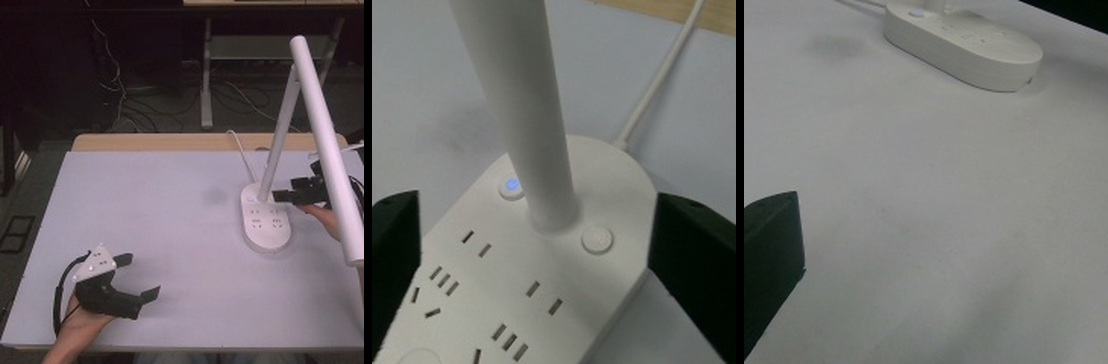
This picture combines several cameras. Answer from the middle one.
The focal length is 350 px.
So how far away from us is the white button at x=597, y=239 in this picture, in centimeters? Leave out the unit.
16.7
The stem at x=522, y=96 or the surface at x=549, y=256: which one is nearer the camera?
stem at x=522, y=96
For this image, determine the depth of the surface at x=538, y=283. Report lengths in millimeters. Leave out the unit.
162
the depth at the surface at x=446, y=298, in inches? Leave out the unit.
6.4
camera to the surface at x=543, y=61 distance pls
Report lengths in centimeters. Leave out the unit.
9.6
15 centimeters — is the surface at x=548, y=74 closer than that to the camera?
yes
